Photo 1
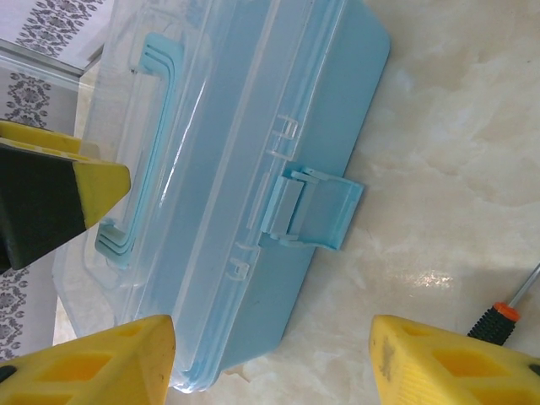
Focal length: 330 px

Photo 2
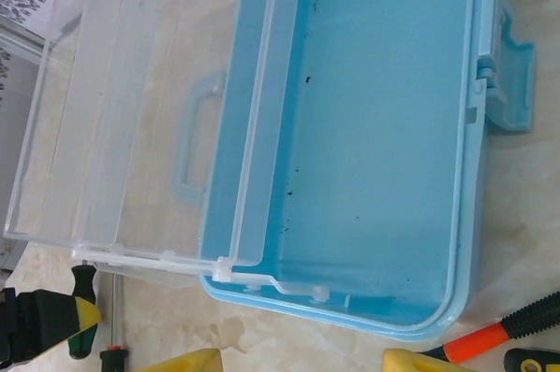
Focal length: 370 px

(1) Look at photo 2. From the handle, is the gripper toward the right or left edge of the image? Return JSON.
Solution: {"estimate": "left"}
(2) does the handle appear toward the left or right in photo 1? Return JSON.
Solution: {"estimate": "left"}
